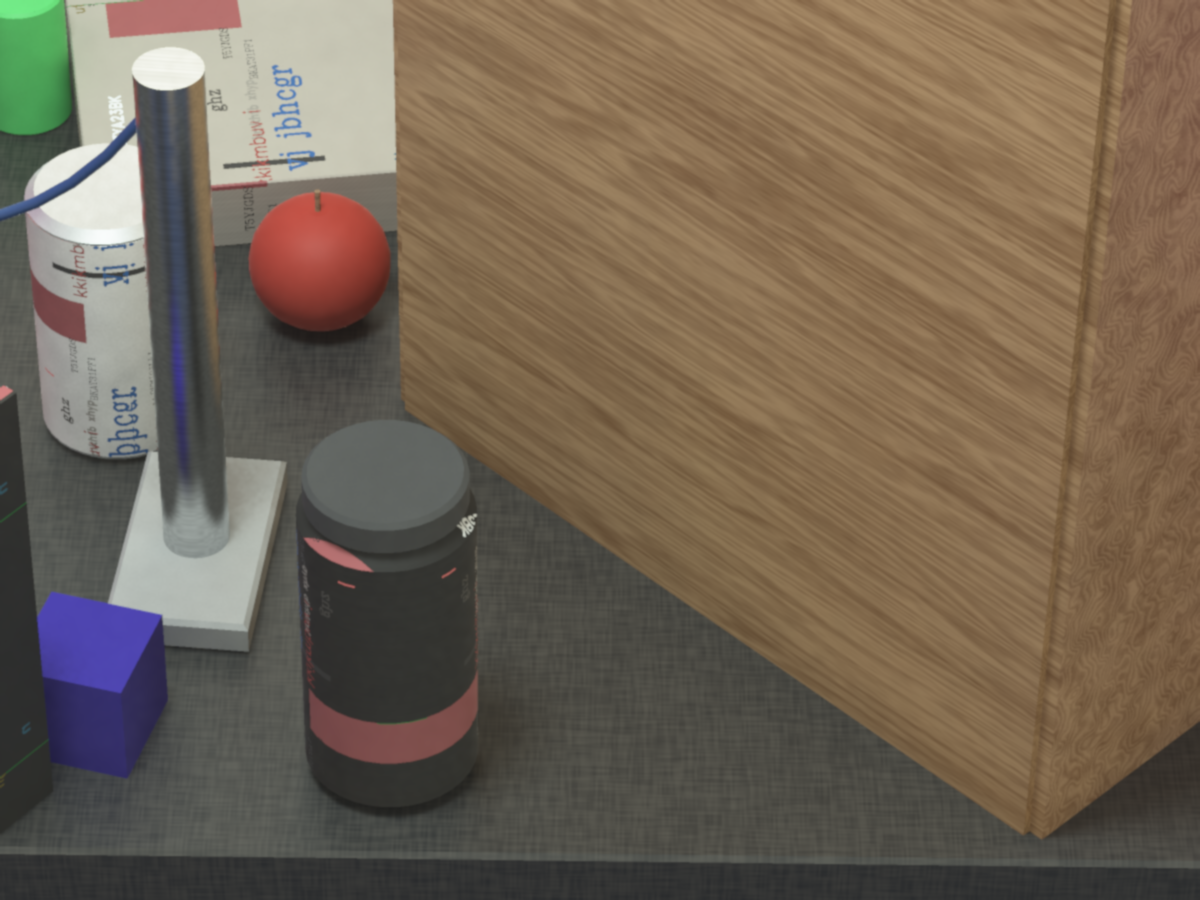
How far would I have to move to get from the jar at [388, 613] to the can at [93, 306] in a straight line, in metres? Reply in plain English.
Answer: Straight-line distance, the jar at [388, 613] to the can at [93, 306]: 0.24 meters.
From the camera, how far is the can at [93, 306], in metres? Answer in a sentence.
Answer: The range from the camera to the can at [93, 306] is 1.87 meters.
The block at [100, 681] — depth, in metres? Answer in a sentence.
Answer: From the lens, the block at [100, 681] is about 1.76 meters away.
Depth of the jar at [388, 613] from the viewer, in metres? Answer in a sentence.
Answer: The estimated depth of the jar at [388, 613] from the camera is 1.70 meters.
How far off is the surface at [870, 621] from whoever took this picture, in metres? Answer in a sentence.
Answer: Seen from the camera, the surface at [870, 621] lies at a depth of 1.77 meters.
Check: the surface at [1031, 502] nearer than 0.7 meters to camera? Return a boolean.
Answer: false
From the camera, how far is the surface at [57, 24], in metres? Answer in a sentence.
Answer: The surface at [57, 24] has a depth from the camera of 2.07 meters.
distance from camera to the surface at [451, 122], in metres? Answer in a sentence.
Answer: From the look of it, the surface at [451, 122] is 1.82 meters from the camera.
